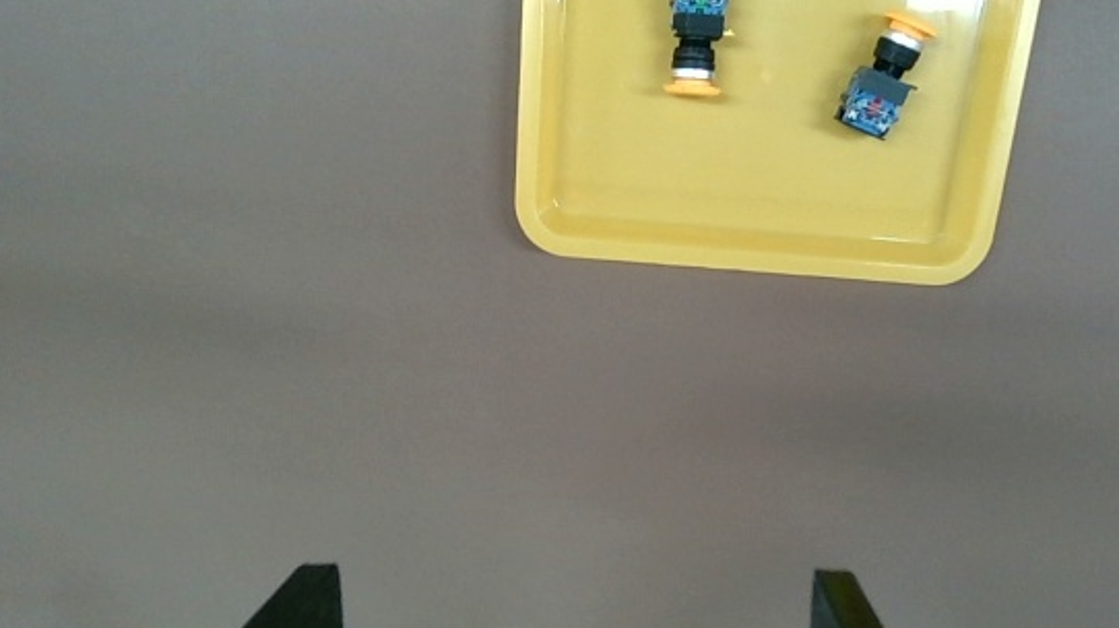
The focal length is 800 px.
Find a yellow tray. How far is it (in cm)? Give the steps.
Location: (748, 178)
Edges: (524, 42), (1020, 84)
Span in pixels = √((1020 − 524)² + (84 − 42)²) = 498 px
Actual span ≈ 33.2 cm
Depth = focal length × actual span ÷ span in pixels = 800 × 33.2 ÷ 498 = 53.3 cm
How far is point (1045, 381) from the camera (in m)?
0.611
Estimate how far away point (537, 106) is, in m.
0.541
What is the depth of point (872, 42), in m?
0.548
